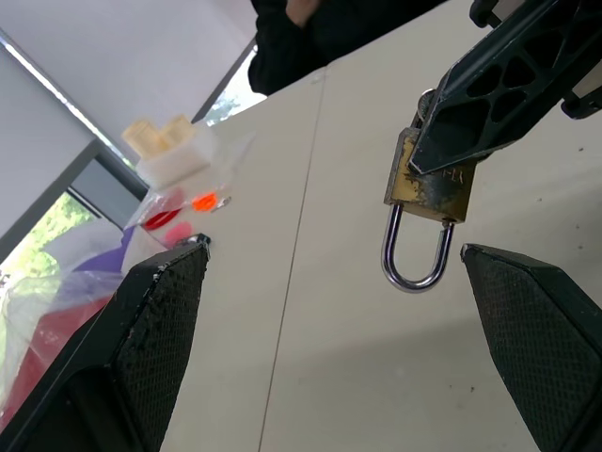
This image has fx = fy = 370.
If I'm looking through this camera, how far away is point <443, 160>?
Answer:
About 9.9 centimetres
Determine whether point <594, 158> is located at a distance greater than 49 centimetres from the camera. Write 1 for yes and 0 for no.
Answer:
0
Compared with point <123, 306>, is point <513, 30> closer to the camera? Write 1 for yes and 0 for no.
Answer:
0
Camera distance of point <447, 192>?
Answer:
About 10.3 centimetres
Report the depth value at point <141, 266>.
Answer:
About 7.4 centimetres
